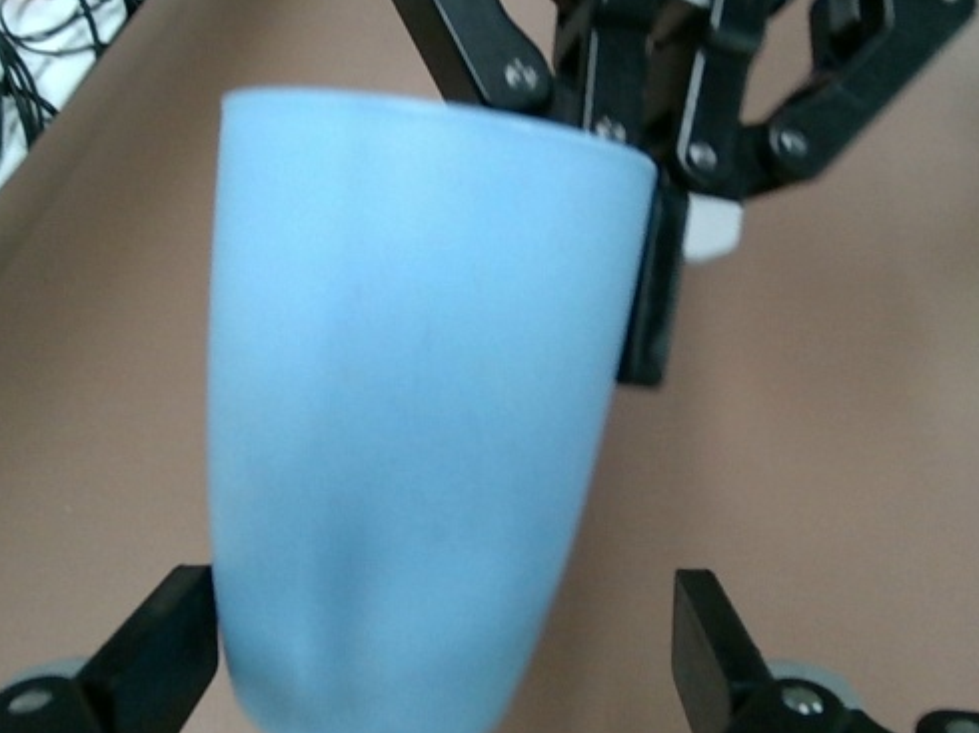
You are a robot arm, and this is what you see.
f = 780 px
the light-blue cup at pixel 426,260 separation from fingertips ... 0.088 m
